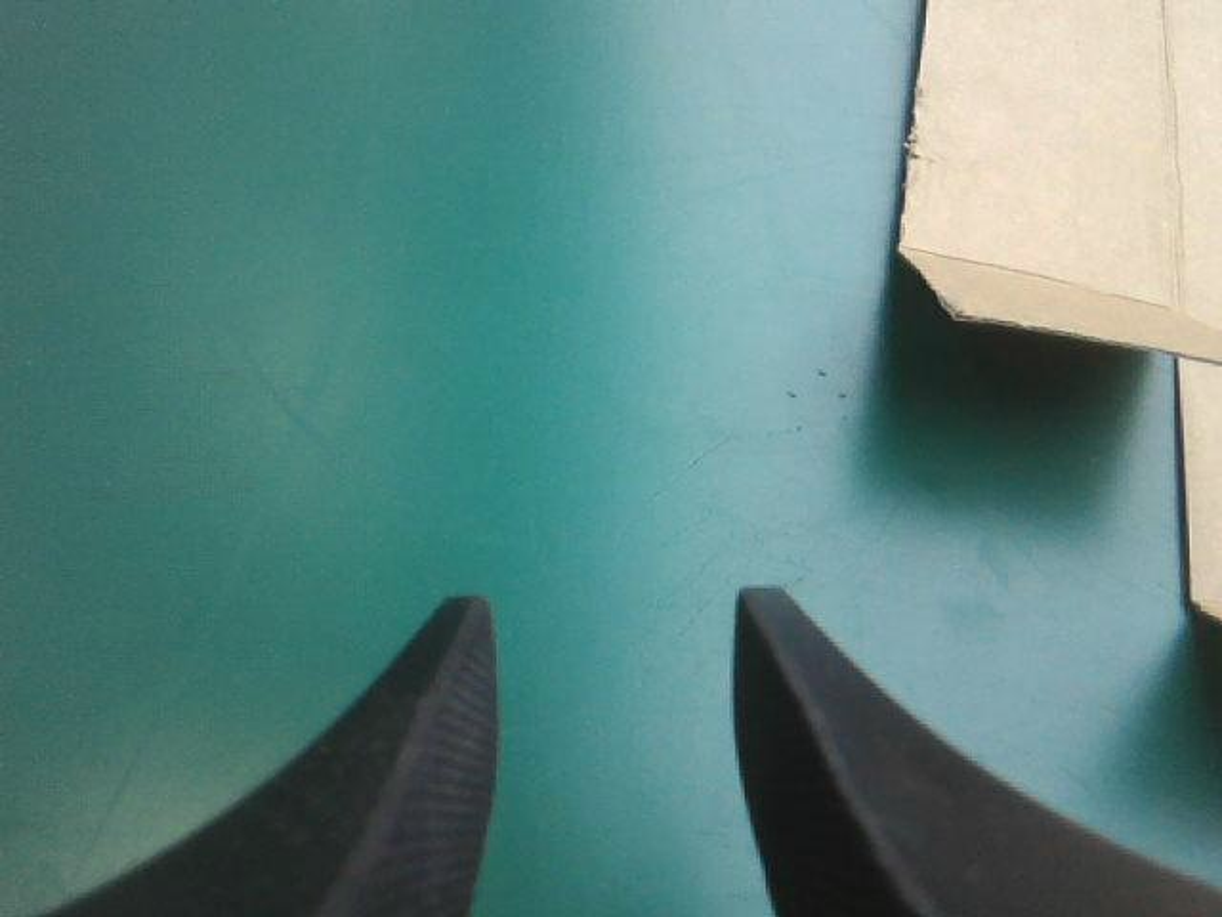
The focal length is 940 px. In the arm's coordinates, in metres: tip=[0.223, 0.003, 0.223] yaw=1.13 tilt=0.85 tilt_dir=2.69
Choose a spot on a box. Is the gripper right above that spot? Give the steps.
Box: at (1049, 172)
Going straight down, the gripper lands at: (611, 791)
Gap right in the picture ≈ 0.162 m
Gap up in the picture ≈ 0.203 m
Picture right, in the arm's axes = (cos(yaw), sin(yaw)) = (cos(1.13), sin(1.13)) = (0.427, 0.904)
Picture up, in the arm's axes = (-sin(yaw), cos(yaw)) = (-0.904, 0.427)
Move = gap right · picture right + gap up · picture up = 0.162 · (0.427, 0.904) + 0.203 · (-0.904, 0.427) = (-0.114, 0.233) m
Goal = tip + move = (0.223, 0.003) + (-0.114, 0.233) = (0.109, 0.236) m
Distance to move = √((-0.114)² + 0.233²) = 0.259 m
Lined up (within 0.02 m)? 0.259 ≥ 0.02, so no
